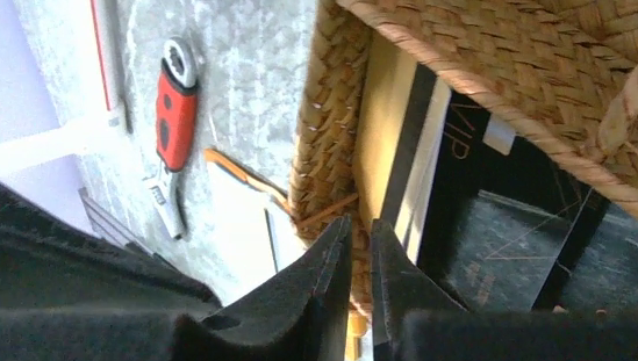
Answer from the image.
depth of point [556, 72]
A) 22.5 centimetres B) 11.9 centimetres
B
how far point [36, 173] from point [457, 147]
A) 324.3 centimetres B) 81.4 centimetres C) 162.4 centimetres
B
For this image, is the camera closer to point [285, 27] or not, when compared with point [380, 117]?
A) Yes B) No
B
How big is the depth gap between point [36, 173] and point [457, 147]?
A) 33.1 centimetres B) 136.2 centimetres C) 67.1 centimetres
C
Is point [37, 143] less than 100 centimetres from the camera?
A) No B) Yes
B
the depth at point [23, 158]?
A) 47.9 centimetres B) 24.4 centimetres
A
